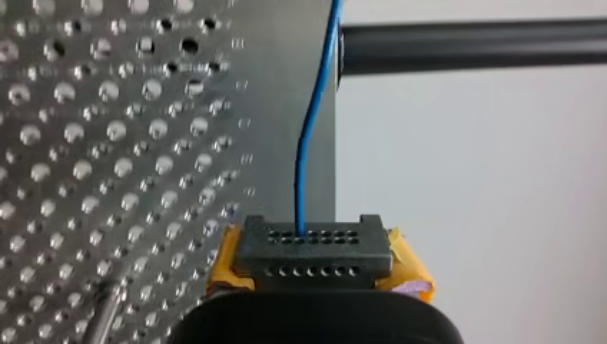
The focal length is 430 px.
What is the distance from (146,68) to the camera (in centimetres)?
20.7

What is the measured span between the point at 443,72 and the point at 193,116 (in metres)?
0.152

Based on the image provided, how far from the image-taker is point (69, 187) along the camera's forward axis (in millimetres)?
224

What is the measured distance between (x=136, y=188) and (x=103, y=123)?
0.037 m

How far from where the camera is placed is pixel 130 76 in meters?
0.207

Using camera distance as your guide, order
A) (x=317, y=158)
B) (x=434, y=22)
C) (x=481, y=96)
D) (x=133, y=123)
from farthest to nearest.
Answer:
(x=481, y=96)
(x=434, y=22)
(x=317, y=158)
(x=133, y=123)

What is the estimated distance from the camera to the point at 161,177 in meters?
0.229

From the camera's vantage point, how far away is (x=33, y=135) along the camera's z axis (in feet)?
0.689

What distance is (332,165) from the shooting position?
9.54 inches

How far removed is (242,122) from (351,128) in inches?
3.45

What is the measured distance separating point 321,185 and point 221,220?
0.060 m

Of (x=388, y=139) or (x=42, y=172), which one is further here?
(x=388, y=139)

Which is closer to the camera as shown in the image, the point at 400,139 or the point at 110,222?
the point at 110,222

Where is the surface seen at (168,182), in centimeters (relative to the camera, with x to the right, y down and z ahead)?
(-7.3, -0.1, 23.0)

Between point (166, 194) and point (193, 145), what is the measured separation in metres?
0.031

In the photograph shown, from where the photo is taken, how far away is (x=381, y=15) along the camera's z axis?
249 mm

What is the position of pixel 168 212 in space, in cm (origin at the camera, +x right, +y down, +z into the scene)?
(-7.5, 1.6, 23.7)

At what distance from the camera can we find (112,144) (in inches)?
8.58

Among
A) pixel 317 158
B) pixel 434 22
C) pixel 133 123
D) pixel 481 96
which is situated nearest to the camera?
pixel 133 123

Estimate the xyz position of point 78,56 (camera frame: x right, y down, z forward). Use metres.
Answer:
(-0.105, -0.059, 0.200)

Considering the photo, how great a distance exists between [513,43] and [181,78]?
0.195 m

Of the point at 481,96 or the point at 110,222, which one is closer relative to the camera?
the point at 110,222

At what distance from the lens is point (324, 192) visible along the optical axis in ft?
0.812
